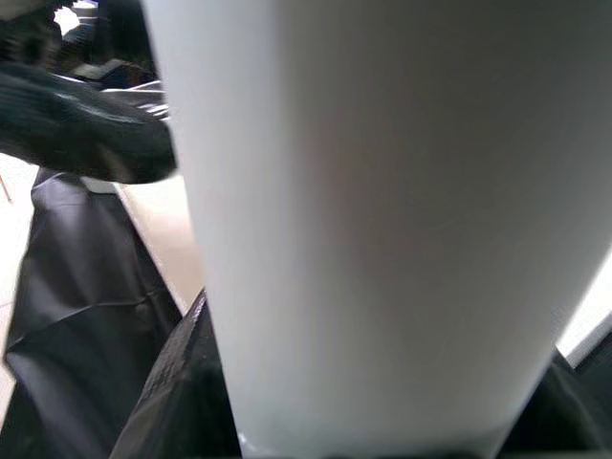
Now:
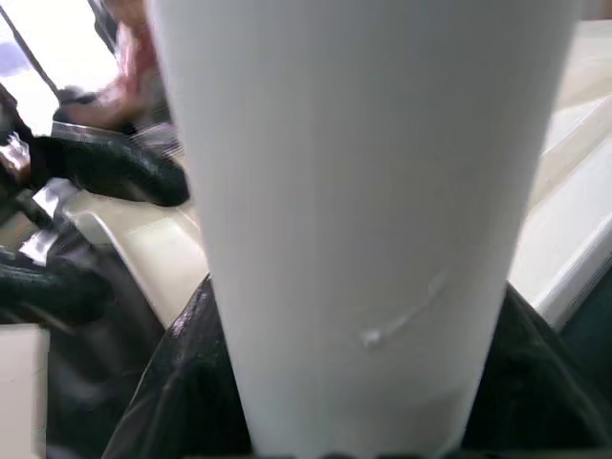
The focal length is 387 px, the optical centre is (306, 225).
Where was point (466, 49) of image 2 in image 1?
out of view
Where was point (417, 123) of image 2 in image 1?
out of view
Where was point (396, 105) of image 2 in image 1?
out of view
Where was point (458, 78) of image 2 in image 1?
out of view
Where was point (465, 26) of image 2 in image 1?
out of view
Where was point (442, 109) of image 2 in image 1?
out of view
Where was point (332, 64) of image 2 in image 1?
out of view
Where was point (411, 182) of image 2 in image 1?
out of view
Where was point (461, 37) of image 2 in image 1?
out of view
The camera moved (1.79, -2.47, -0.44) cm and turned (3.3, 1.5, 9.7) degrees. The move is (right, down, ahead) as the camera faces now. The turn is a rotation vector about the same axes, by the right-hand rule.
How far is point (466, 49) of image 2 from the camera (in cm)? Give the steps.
Same point in image 1: out of view, so can't triangulate
Depth ≈ 4.1 cm
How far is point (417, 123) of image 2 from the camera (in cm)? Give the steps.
Same point in image 1: out of view, so can't triangulate
Depth ≈ 4.4 cm
